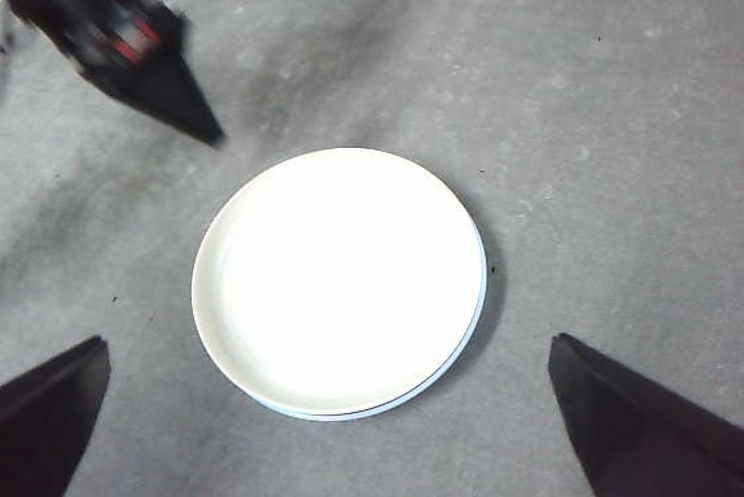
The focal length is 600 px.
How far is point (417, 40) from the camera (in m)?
0.573
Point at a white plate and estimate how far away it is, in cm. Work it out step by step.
Position in the image: (340, 279)
Opposite edges: (237, 385), (440, 181)
Apparent size = sqrt((440 - 237)^2 + (385 - 181)^2) = 288 px
Real size ≈ 20.0 cm
Distance from the camera = focal length * real size / apparent size = 600 * 20.0 / 288 = 41.7 cm
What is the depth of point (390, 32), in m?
0.590
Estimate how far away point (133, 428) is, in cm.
42.1
